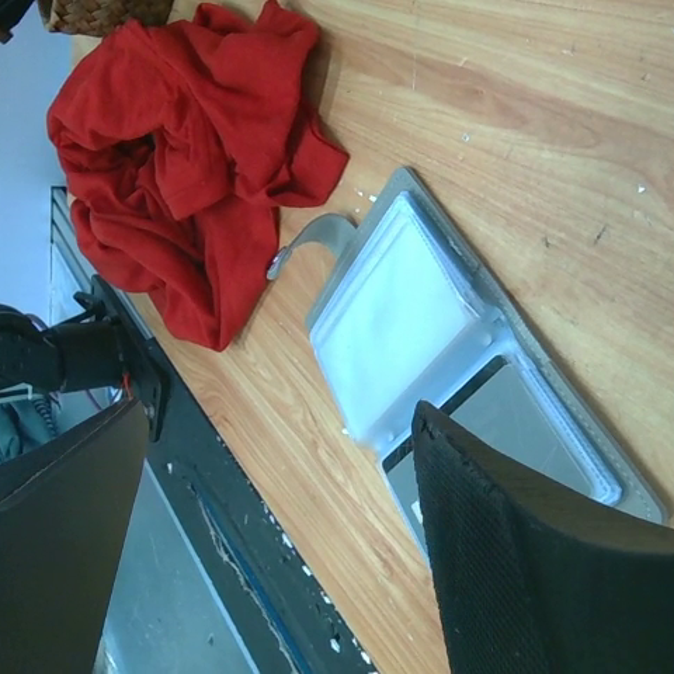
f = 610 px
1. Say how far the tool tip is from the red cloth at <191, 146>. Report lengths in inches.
8.9 inches
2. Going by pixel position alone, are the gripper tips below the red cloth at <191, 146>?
yes
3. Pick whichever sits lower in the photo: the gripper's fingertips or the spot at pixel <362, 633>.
the spot at pixel <362, 633>
